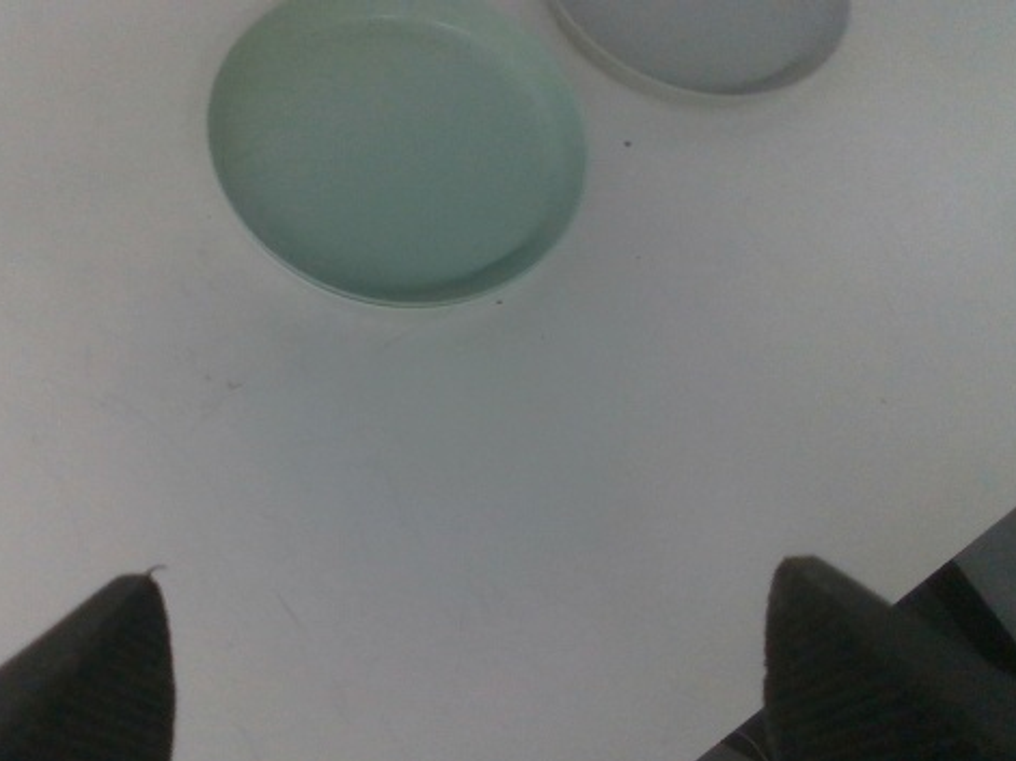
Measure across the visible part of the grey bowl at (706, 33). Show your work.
Actual size ≈ 14.7 cm
Edges: (581, 49), (835, 49)
Size in pixels = 835 - 581 = 254 px
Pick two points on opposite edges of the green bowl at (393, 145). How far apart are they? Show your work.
Actual size ≈ 18.3 cm
Edges: (212, 154), (585, 154)
Size in pixels = 585 - 212 = 373 px
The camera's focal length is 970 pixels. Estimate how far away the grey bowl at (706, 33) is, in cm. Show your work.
Distance from the camera = focal length · actual size / size in pixels = 970 · 14.7 / 254 = 56.1 cm
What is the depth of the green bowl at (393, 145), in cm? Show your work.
Distance from the camera = focal length · actual size / size in pixels = 970 · 18.3 / 373 = 47.6 cm
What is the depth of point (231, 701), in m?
0.381
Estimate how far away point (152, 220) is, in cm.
45.1
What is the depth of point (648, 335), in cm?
46.9
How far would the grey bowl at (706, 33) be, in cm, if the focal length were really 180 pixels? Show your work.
Distance from the camera = focal length · actual size / size in pixels = 180 · 14.7 / 254 = 10.4 cm
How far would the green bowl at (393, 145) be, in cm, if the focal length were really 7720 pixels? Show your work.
Distance from the camera = focal length · actual size / size in pixels = 7720 · 18.3 / 373 = 378.8 cm
